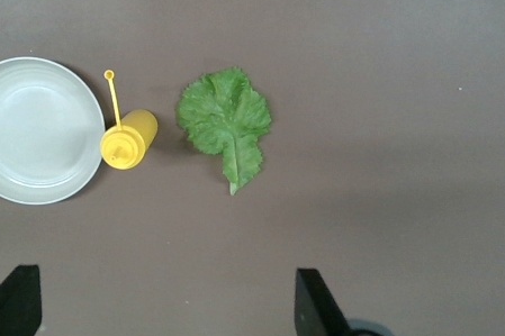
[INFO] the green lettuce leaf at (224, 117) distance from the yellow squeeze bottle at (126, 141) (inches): 6.7
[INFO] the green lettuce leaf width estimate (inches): 4.3
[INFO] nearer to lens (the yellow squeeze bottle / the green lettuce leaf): yellow squeeze bottle
